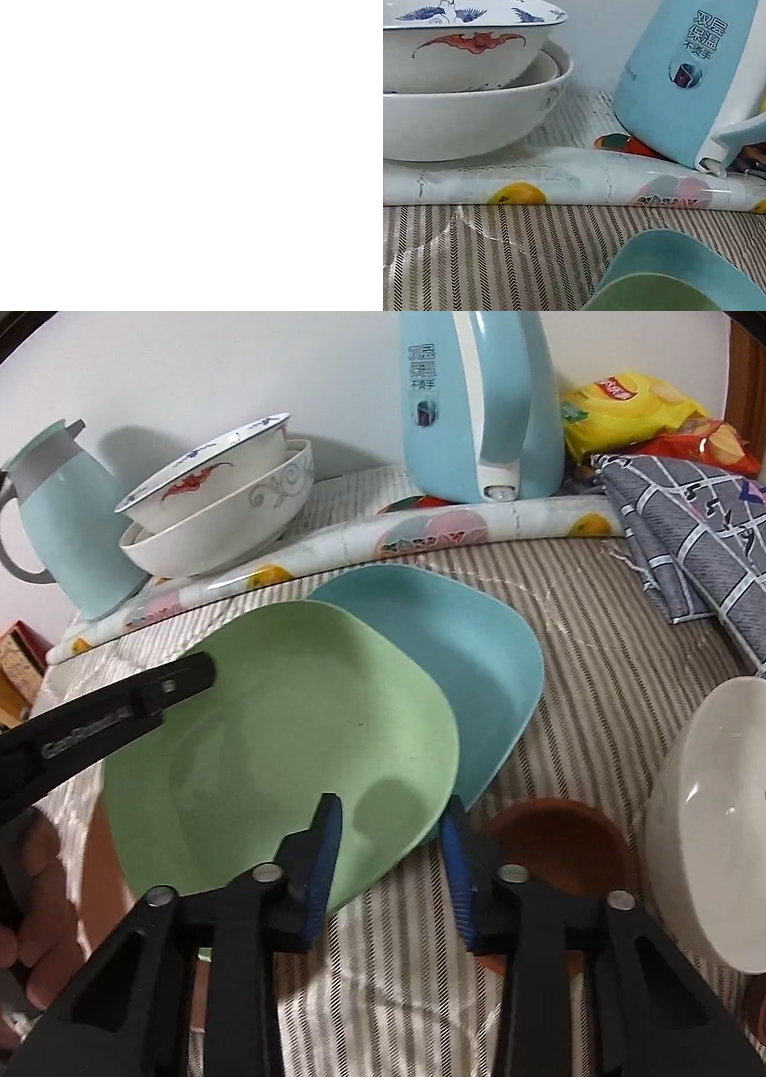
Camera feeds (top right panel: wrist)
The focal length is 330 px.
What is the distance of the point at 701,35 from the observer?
0.850 feet

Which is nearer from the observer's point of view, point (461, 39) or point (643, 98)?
point (461, 39)

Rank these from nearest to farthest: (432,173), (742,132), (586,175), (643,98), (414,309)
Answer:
(414,309)
(432,173)
(586,175)
(742,132)
(643,98)

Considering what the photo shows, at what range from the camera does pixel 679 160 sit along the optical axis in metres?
0.305

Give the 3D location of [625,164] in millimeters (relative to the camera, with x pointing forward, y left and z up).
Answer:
(250, -38, -6)

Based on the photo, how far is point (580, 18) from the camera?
0.351m

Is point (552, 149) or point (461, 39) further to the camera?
point (552, 149)

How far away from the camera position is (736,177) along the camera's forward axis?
0.302 m

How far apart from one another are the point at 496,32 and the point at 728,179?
232mm

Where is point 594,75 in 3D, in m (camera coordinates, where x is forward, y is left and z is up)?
(0.398, -0.025, 0.098)

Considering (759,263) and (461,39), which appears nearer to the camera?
(461,39)

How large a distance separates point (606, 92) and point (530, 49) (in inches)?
8.20

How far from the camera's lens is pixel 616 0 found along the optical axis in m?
0.348

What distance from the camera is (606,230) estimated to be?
8.88 inches

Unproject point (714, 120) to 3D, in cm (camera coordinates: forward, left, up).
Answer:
(27.5, -12.2, 3.7)

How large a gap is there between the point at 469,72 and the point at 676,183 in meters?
0.171

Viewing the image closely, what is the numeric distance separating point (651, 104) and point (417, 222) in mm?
221

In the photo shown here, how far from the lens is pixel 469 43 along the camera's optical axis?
6.30 inches

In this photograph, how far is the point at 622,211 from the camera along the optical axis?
0.807 ft

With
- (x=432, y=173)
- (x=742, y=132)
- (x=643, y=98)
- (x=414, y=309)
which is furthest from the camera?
(x=643, y=98)

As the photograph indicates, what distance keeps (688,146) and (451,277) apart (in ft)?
0.753

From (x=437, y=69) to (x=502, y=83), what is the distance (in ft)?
0.142

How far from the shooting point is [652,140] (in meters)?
0.312
